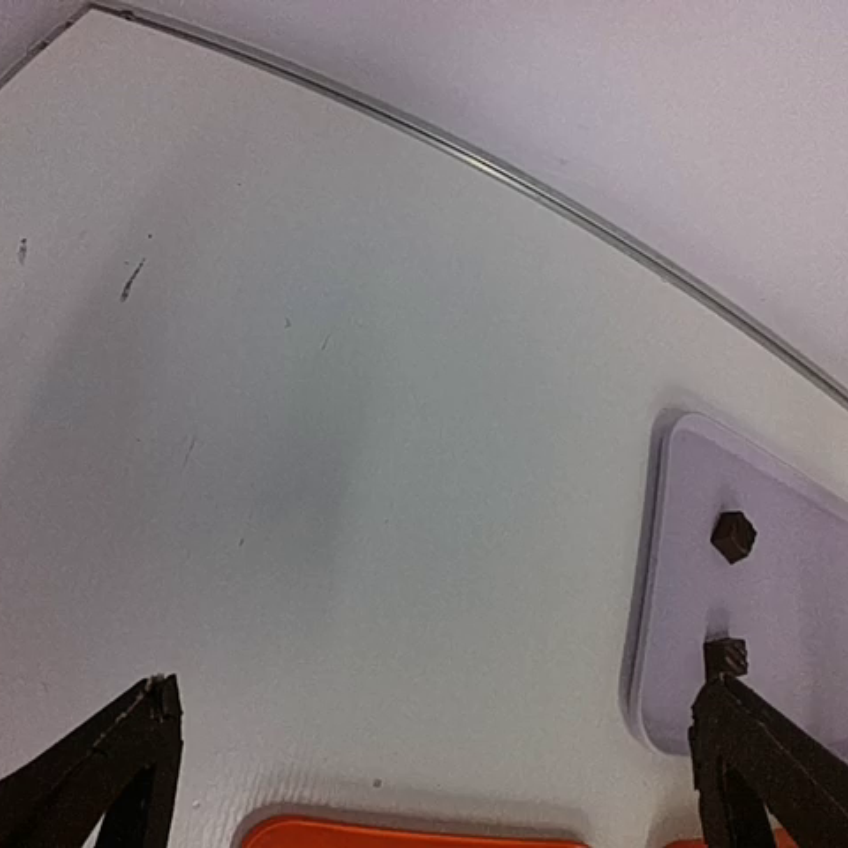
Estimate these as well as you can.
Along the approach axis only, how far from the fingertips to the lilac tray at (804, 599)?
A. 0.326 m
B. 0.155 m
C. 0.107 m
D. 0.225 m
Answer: D. 0.225 m
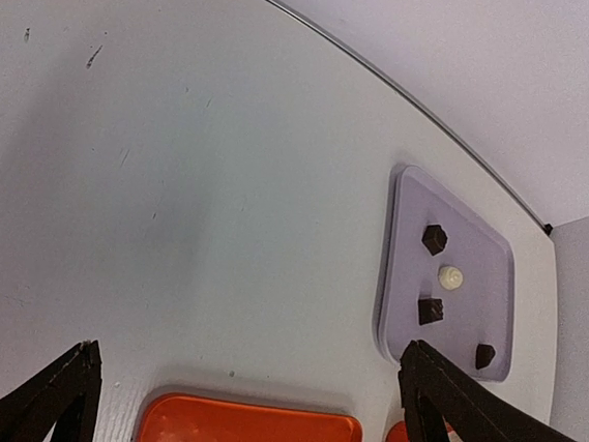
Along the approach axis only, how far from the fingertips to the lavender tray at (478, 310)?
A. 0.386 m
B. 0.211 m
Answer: B. 0.211 m
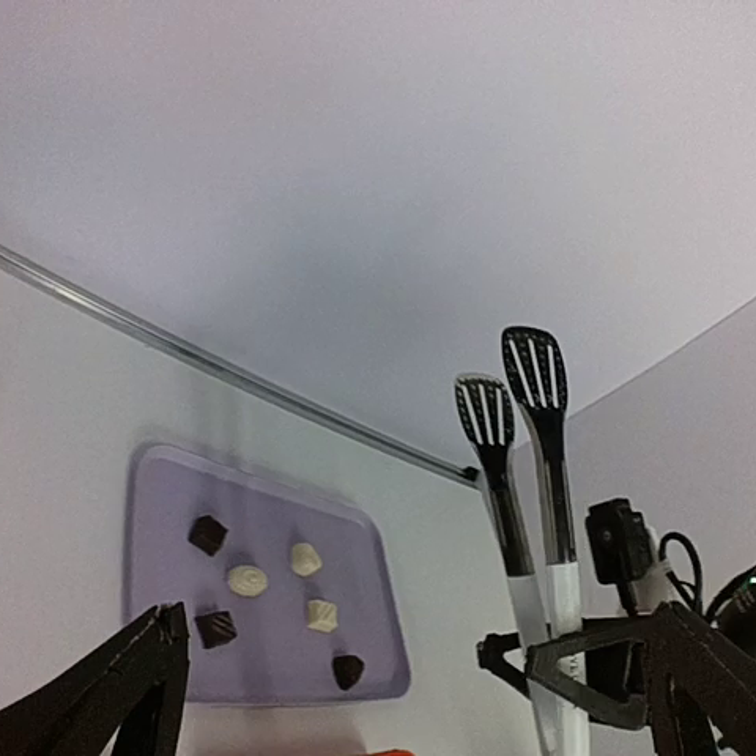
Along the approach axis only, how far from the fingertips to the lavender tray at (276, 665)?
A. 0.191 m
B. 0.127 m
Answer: A. 0.191 m
